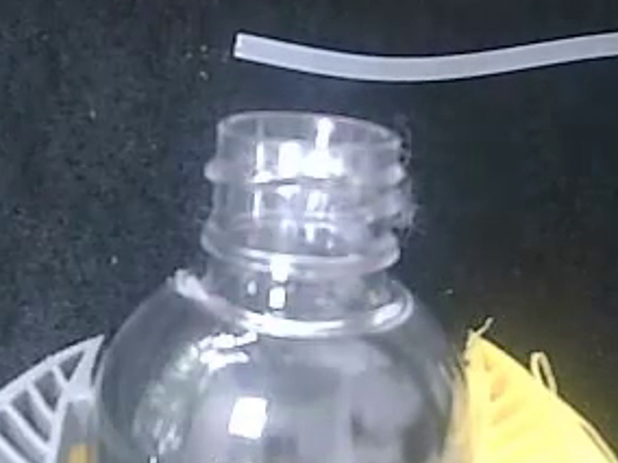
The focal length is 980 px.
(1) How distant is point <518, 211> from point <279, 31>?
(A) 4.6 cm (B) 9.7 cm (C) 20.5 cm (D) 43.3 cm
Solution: (A)
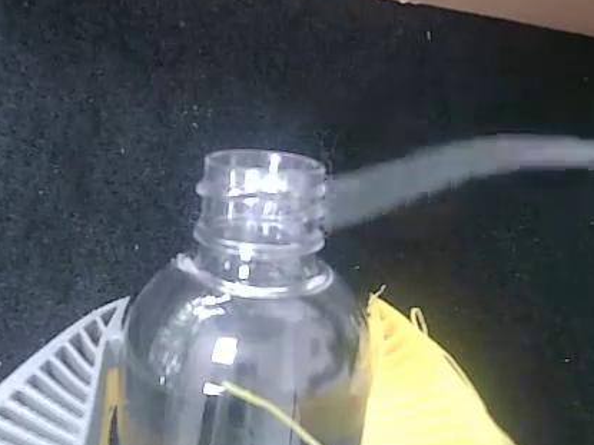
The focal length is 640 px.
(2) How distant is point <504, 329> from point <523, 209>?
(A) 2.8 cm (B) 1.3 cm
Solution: (A)
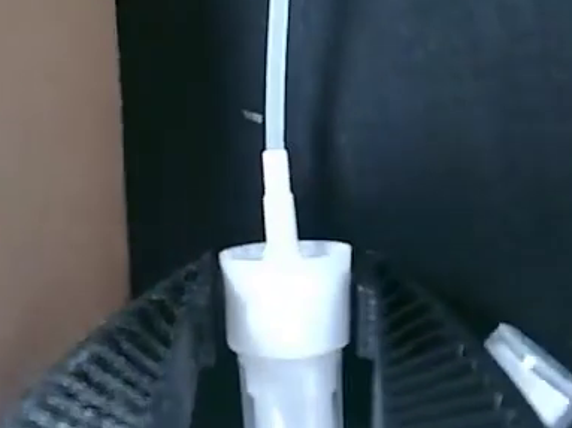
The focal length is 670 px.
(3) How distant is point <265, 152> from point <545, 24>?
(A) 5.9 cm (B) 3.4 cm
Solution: (A)
